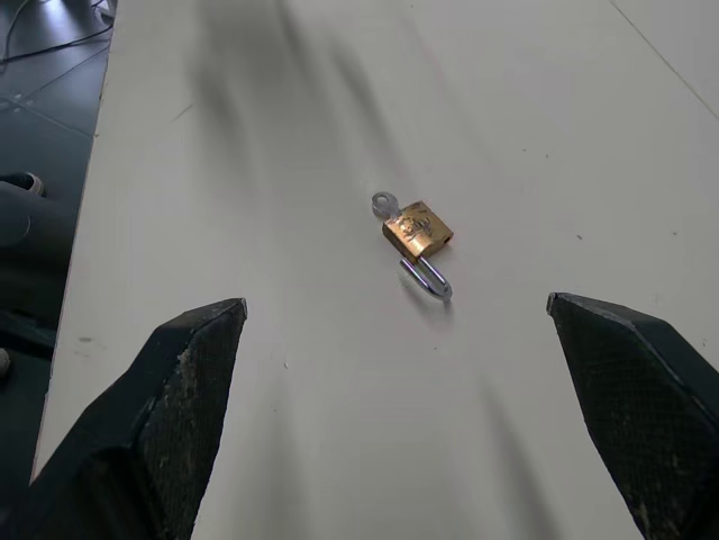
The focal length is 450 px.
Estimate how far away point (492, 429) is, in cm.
16.9
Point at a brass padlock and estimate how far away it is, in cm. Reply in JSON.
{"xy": [416, 231], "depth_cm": 20.6}
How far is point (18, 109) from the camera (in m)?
1.184
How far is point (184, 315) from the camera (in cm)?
8.5
